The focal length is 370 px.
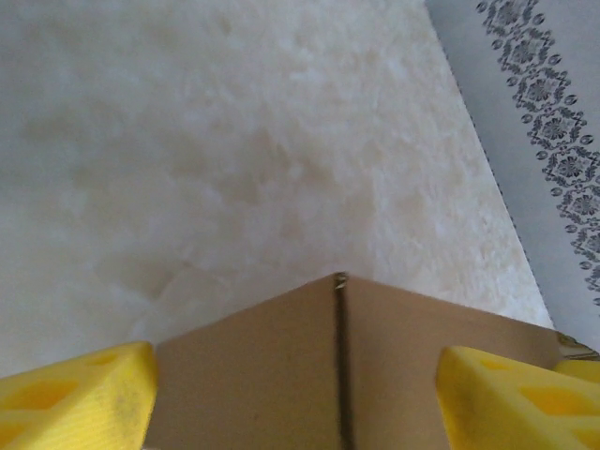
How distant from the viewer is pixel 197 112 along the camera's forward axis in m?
0.262

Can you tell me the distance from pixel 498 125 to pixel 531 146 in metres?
0.059

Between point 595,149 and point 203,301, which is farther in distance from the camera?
point 595,149

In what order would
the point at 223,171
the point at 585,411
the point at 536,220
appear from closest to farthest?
the point at 585,411 < the point at 223,171 < the point at 536,220

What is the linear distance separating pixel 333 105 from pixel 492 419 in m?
0.321

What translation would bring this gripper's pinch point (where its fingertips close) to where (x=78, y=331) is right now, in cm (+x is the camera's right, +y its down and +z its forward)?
(-11.3, 1.9, 9.6)

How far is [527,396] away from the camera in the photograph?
6.8 cm

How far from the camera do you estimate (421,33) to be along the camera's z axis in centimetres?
50.0

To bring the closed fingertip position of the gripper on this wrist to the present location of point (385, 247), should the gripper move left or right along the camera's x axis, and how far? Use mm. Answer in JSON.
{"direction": "right", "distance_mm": 87}

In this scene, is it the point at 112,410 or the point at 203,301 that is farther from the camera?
the point at 203,301

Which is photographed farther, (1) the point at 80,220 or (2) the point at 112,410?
(1) the point at 80,220

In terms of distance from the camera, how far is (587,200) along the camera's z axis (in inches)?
20.63

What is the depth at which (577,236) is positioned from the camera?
1.785 ft

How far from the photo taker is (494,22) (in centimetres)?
53.9

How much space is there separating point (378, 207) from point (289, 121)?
0.120 m

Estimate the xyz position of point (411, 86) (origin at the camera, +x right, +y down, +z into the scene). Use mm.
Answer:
(143, -173, 449)

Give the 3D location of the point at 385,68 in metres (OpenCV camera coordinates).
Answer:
(0.106, -0.184, 0.424)

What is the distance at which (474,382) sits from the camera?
7.9 centimetres

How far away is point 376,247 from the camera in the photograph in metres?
0.342

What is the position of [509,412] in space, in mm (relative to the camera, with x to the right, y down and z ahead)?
(39, 33, 66)

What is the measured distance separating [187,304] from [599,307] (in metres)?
0.626

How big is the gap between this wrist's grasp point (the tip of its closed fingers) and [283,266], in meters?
0.182

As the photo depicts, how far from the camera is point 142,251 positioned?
0.714ft

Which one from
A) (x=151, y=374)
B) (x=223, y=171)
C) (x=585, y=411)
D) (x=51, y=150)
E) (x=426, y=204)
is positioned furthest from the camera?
(x=426, y=204)

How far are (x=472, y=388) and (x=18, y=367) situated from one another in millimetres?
195

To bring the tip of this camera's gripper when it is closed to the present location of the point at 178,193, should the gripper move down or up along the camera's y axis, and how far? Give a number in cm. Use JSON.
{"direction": "up", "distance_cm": 5.7}

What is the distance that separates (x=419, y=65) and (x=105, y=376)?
0.510m
